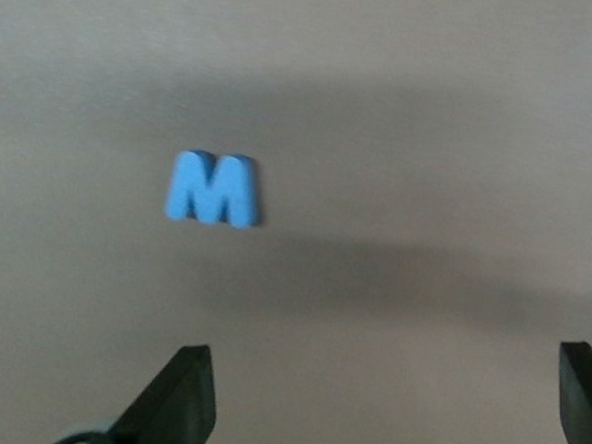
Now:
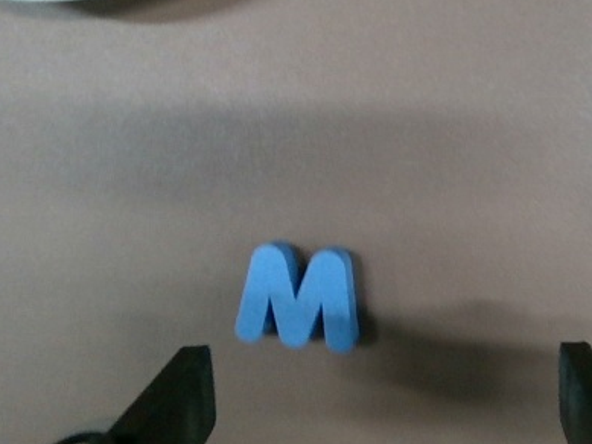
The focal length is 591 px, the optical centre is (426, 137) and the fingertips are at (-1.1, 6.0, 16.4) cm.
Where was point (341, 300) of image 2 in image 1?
[240, 190]
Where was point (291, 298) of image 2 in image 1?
[204, 189]
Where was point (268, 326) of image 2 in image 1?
[189, 208]
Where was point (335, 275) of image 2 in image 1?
[236, 173]
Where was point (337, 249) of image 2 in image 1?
[239, 155]
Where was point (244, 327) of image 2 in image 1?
[171, 209]
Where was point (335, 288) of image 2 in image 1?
[236, 181]
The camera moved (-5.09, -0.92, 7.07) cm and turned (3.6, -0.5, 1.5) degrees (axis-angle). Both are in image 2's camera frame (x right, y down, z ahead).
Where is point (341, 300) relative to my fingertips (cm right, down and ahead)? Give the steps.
Same point in image 1: (240, 190)
Lens distortion: small
Without the rotation = (240, 190) rotated by (-3.6, 0.5, -1.5) degrees = (246, 232)
Shift in x = 246 - 341 = -95 px
Pixels from centre = 246 - 426 = -180 px
Depth = (focal length * move right - pixels from centre * move ahead) / shift = (591 * (-5.09) - (-180) * 7.07) / (-95) = (-3008.19 - (-1272.6)) / (-95) = -1735.59 / (-95) = 18.3 cm
Right of the camera = (x - centre x) * depth / focal length = (341 - 426) * 18.3 / 591 = -2.6 cm
Down from the camera = (y - centre y) * depth / focal length = (300 - 137) * 18.3 / 591 = 5.0 cm
From the fingertips = (right, down, depth) - fingertips = (-2.6, 5.0, 18.3) - (-1.1, 6.0, 16.4) = (-1.5, -1.0, 1.9) cm
If I closed now, would that point be between the fingertips? no
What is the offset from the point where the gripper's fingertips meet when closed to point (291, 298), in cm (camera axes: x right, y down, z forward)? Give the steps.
Same point in image 1: (204, 189)
Lens distortion: small
Without the rotation = (204, 189) rotated by (-3.6, 0.5, -1.5) degrees = (210, 232)
Shift in x = 210 - 291 = -81 px
Pixels from centre = 210 - 426 = -216 px
Depth = (focal length * move right - pixels from centre * move ahead) / shift = (591 * (-5.09) - (-216) * 7.07) / (-81) = (-3008.19 - (-1527.12)) / (-81) = -1481.07 / (-81) = 18.3 cm
Right of the camera = (x - centre x) * depth / focal length = (291 - 426) * 18.3 / 591 = -4.2 cm
Down from the camera = (y - centre y) * depth / focal length = (298 - 137) * 18.3 / 591 = 5.0 cm
From the fingertips = (right, down, depth) - fingertips = (-4.2, 5.0, 18.3) - (-1.1, 6.0, 16.4) = (-3.1, -1.0, 1.9) cm
If I closed now, would that point be between the fingertips? no
